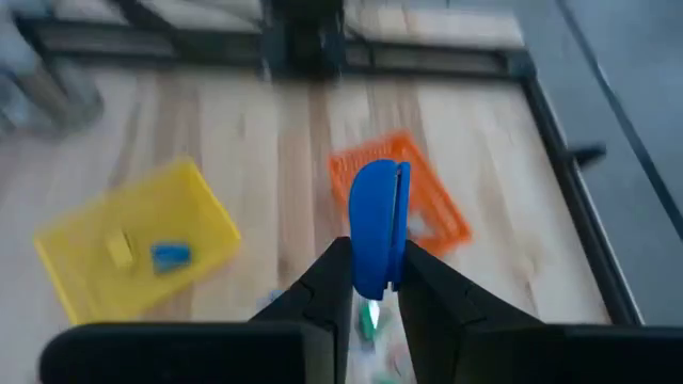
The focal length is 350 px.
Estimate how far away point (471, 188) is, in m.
0.475
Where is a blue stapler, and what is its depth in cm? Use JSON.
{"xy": [379, 225], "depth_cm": 9.4}
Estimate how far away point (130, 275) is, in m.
0.360
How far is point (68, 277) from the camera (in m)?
0.313
